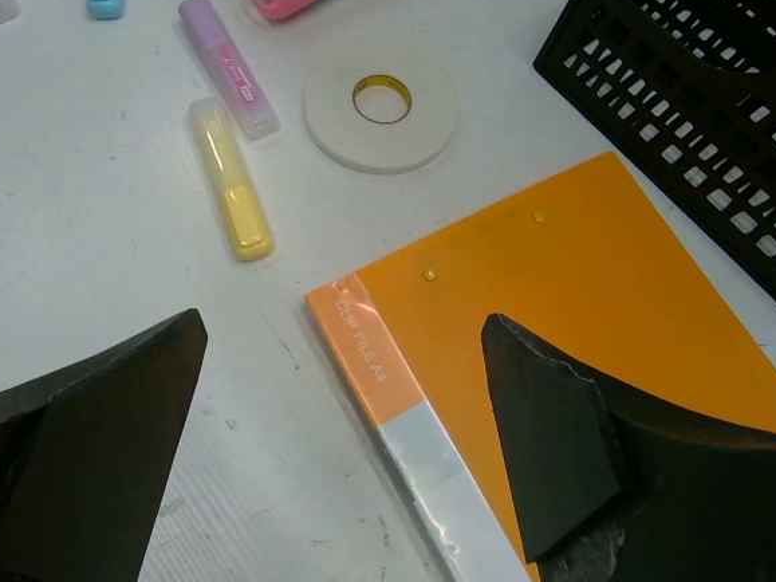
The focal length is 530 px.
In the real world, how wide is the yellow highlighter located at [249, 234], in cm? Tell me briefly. I'd say 2.5 centimetres.
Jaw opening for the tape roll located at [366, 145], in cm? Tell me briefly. I'd put it at 10.9 centimetres.
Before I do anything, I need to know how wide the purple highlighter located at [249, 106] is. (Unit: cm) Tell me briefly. Just about 2.4 centimetres.
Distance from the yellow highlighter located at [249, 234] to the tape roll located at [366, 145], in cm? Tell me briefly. ~10.1 centimetres
